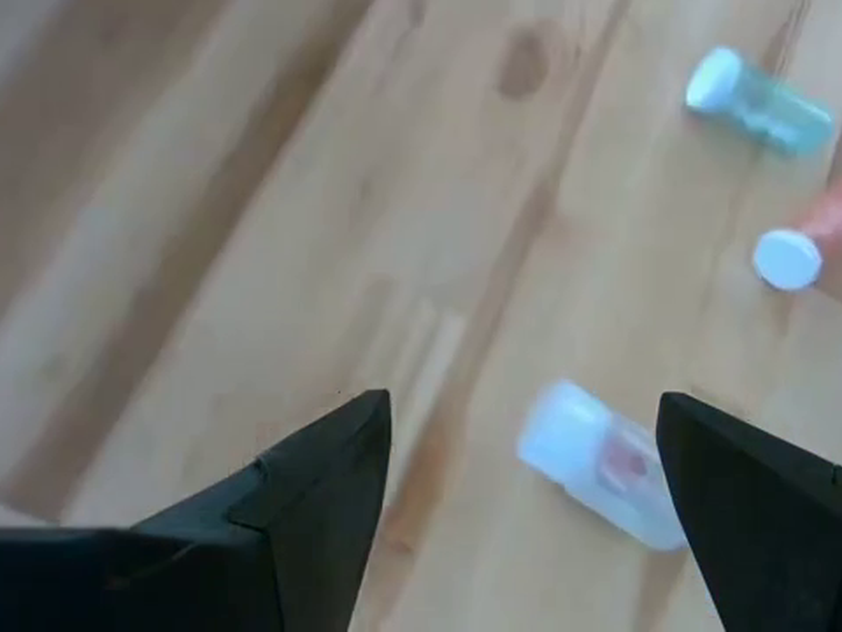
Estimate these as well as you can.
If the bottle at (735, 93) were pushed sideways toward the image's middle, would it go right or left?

left

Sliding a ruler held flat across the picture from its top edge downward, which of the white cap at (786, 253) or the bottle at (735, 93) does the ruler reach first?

the bottle

